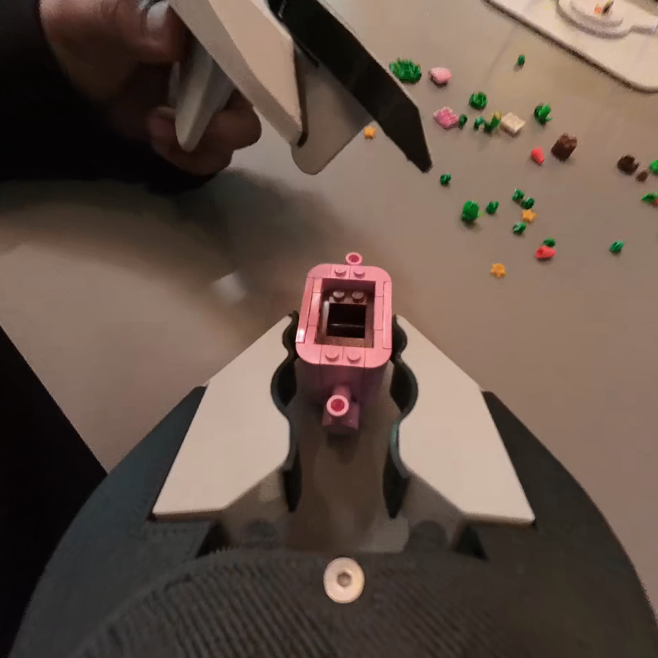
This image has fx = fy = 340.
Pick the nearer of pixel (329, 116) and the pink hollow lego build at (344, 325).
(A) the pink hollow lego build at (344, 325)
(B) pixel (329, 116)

(A) the pink hollow lego build at (344, 325)

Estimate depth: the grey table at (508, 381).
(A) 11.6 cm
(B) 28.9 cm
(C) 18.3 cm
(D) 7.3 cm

(C) 18.3 cm

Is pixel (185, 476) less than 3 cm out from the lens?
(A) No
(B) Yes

(A) No

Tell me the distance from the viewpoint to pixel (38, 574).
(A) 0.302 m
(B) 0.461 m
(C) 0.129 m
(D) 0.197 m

(C) 0.129 m

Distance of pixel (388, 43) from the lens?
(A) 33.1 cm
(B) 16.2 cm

(A) 33.1 cm

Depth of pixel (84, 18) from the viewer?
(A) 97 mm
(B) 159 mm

(B) 159 mm

